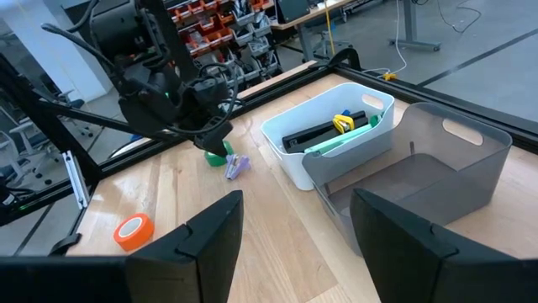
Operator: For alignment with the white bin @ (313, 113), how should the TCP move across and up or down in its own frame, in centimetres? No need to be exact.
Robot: right: 7 cm; down: 5 cm
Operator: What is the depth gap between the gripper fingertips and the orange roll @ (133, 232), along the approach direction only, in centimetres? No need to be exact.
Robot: 29 cm
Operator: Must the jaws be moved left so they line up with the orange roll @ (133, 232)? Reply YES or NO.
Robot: YES
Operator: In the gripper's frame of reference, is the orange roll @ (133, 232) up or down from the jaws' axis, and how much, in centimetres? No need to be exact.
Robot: down: 23 cm
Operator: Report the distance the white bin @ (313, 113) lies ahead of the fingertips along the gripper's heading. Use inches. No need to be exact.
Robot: 16 in
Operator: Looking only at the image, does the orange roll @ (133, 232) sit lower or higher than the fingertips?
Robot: lower
